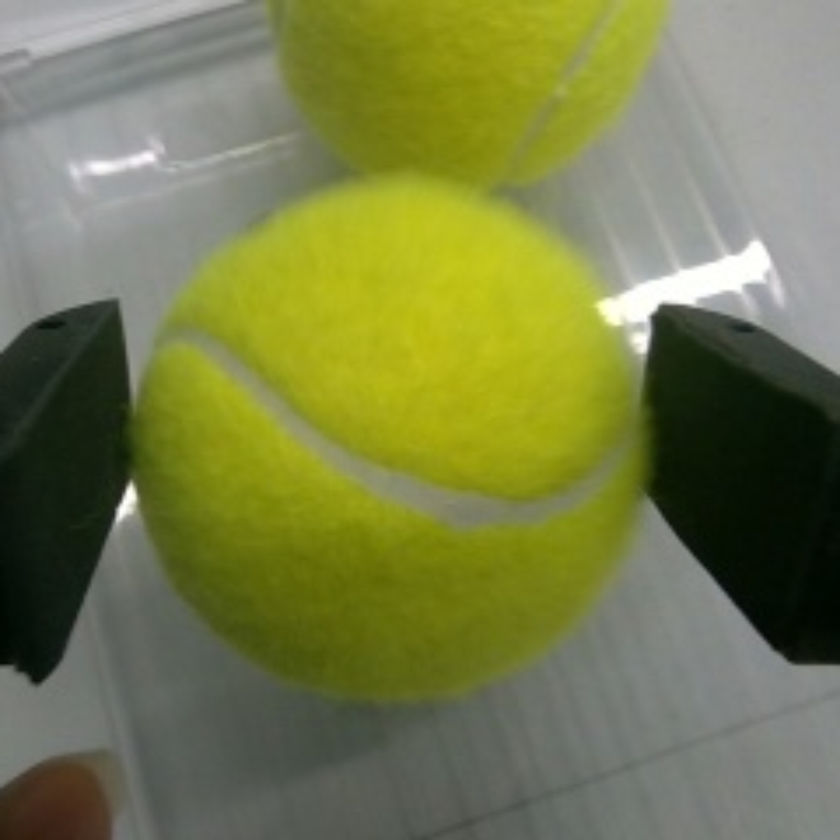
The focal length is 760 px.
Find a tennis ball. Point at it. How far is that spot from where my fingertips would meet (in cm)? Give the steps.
Where the fingertips would meet: at (369, 387), depth ≈ 10.8 cm
Tennis ball: at (463, 89), depth ≈ 11.3 cm
Ahead = object depth - fingertip depth = 11.3 - 10.8 = 0.5 cm
Right of the fingertips ≈ 1.4 cm
Down from the fingertips ≈ -4.5 cm
Straight-line distance = sqrt(ahead^2 + right^2 + down^2) = sqrt(0.5^2 + 1.4^2 + (-4.5)^2) = 4.7 cm
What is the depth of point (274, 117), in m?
0.167
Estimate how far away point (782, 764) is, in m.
0.136
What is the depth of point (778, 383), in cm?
8.3
